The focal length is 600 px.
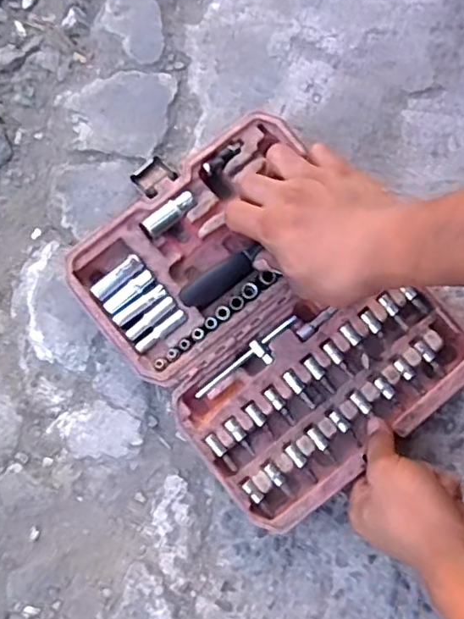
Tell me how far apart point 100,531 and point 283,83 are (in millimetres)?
458

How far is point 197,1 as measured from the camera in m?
0.625

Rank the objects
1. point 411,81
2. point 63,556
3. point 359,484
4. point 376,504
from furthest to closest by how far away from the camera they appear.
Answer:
point 411,81, point 63,556, point 359,484, point 376,504

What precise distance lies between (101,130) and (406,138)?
0.297 meters

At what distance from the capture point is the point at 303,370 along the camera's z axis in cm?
52.2

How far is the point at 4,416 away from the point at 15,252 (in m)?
0.158

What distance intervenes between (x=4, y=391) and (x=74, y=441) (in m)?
0.081

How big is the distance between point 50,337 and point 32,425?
83 mm

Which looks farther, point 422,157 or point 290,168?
point 422,157

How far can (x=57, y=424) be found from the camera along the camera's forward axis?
0.555 metres

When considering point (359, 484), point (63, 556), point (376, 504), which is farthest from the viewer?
point (63, 556)

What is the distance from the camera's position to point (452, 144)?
0.582m

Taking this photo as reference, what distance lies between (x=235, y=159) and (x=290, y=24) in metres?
0.166

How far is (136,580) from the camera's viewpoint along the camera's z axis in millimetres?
529

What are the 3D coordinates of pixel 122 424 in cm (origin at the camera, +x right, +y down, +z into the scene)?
(-10.0, 10.5, 54.9)

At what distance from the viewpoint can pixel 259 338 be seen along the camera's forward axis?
1.732 feet

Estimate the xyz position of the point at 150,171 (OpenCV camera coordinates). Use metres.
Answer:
(-0.077, -0.131, 0.580)

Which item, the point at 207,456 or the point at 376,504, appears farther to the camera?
the point at 207,456

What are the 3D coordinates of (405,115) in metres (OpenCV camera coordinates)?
(0.169, -0.188, 0.588)

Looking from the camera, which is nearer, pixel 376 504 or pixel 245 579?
pixel 376 504

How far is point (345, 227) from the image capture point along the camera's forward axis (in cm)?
41.9

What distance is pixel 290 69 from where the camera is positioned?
0.599 metres

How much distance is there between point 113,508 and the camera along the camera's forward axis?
1.787 feet
